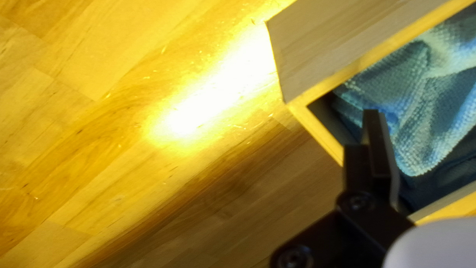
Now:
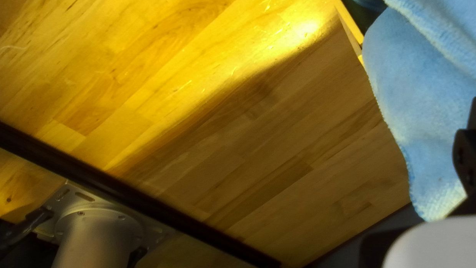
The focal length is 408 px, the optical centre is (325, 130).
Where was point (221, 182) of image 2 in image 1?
out of view
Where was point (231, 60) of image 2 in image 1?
[192, 161]
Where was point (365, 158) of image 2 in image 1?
hidden
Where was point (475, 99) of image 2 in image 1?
moved
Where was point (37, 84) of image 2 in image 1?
out of view
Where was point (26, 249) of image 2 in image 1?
out of view
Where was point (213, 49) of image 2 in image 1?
[167, 151]
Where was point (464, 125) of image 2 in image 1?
moved
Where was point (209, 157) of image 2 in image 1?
[171, 261]
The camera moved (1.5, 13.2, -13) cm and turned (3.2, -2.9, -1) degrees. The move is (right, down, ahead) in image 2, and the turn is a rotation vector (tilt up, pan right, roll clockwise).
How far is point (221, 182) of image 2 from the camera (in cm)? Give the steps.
In image 1: out of view, so can't triangulate
Estimated depth ≈ 63.0 cm
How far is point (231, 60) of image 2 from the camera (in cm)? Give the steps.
In image 1: (192, 161)
Lens distortion: small
Without the rotation = (192, 161) rotated by (-3.2, 2.9, 1) degrees = (213, 181)
Parallax in y = 181 - 60 = 121 px
Pixels from centre = 181 - 130 = 51 px
Depth = (focal length * move down - pixels from centre * move ahead) / parallax = (408 * 13.2 - 51 * (-13)) / 121 = (5385.6 - (-663)) / 121 = 6048.6 / 121 = 50.0 cm
